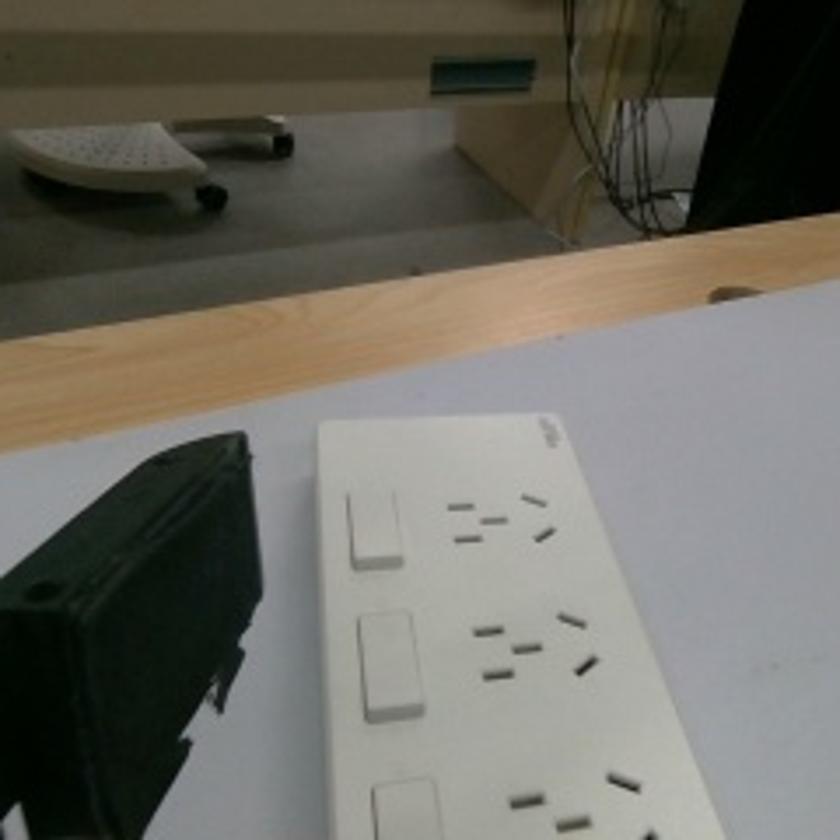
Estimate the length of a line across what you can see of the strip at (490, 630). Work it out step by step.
Real span ≈ 8.5 cm
Opposite edges: (324, 636), (639, 625)
Apparent span = √((639 − 324)² + (636 − 625)²) = 315 px
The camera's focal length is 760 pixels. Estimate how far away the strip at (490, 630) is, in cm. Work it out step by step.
Distance = focal length × real span / apparent span = 760 × 8.5 / 315 = 20.5 cm
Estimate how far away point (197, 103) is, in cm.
121.4
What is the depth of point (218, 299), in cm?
141.7
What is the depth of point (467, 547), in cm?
22.1
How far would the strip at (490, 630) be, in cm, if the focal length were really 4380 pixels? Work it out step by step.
Distance = focal length × real span / apparent span = 4380 × 8.5 / 315 = 118.2 cm
